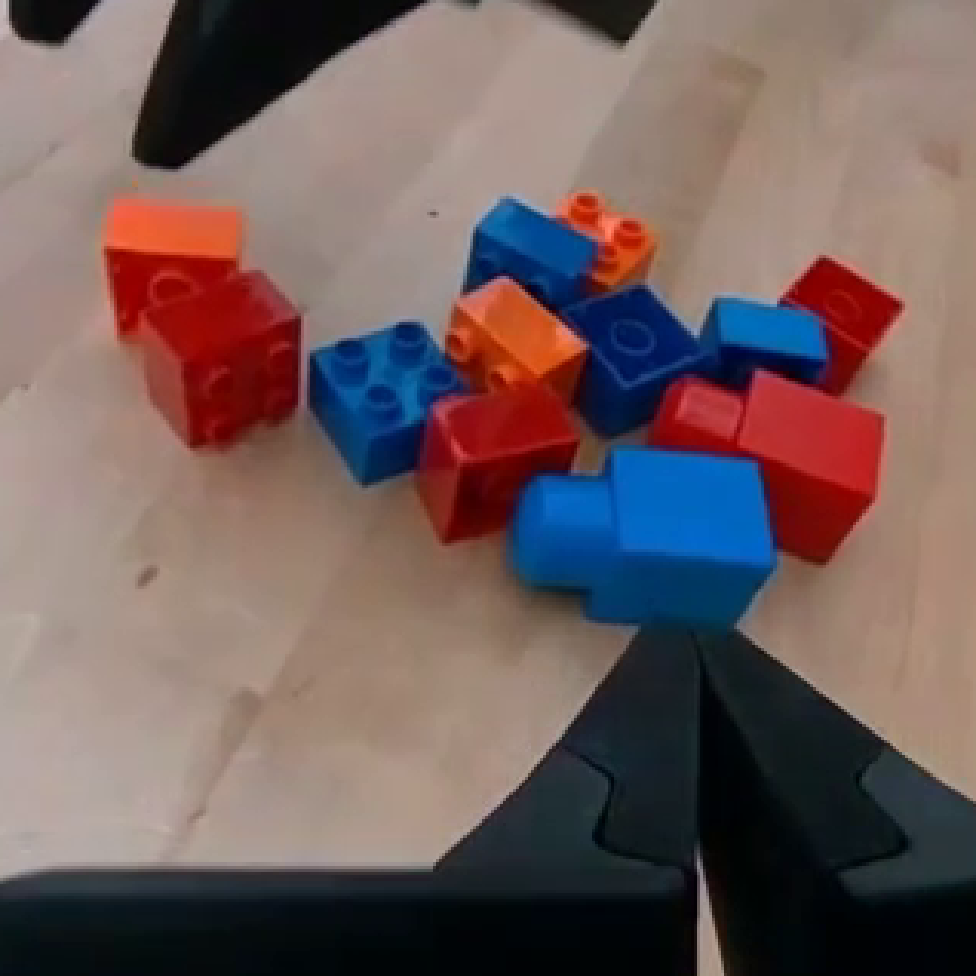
Looking at this image, is the blue block at (x=379, y=375) placed to the right or the left of the red block at (x=222, y=336)?
right
is the blue block at (x=379, y=375) less than 0.6 in across
True or false?
false
Is the red block at (x=222, y=336) too wide to be grasped by fingers that can open only to 4 in? True or false?
false
To reach the blue block at (x=379, y=375), does the small blue cube at (x=759, y=336) need to go left or right, judging by the image?
left
